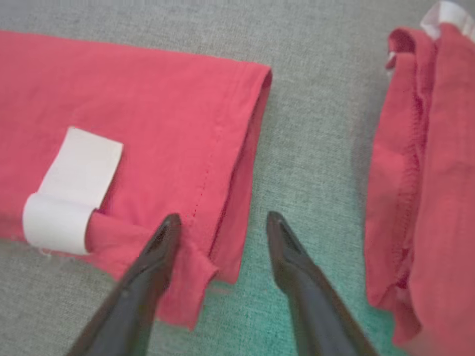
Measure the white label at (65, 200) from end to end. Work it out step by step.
True size ≈ 5.9 cm
Opposite edges: (49, 250), (89, 133)
Apparent size = √((89 − 49)² + (250 − 133)²) = 124 px
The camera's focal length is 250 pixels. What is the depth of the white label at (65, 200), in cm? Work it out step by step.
Depth = focal length × true size ÷ apparent size = 250 × 5.9 ÷ 124 = 11.9 cm
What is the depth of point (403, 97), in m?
0.099
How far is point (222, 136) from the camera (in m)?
0.116
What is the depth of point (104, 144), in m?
0.123
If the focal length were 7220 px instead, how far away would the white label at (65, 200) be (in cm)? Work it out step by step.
Depth = focal length × true size ÷ apparent size = 7220 × 5.9 ÷ 124 = 343.5 cm
